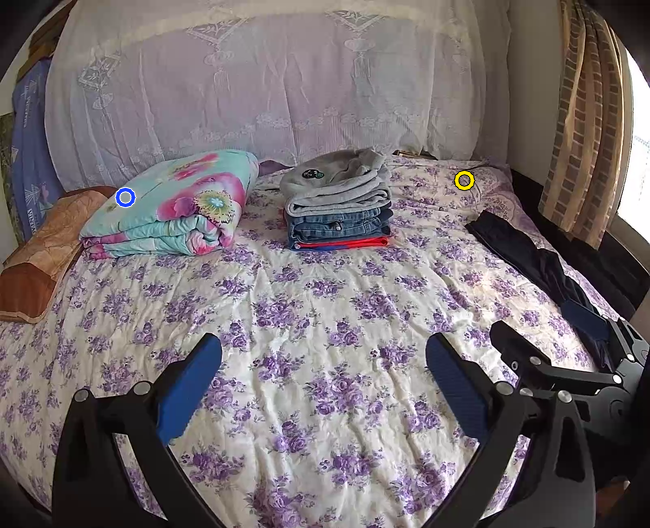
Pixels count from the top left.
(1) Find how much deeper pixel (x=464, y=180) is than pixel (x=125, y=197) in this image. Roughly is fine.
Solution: 25 centimetres
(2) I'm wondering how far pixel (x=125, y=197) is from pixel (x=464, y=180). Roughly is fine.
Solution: 103 centimetres
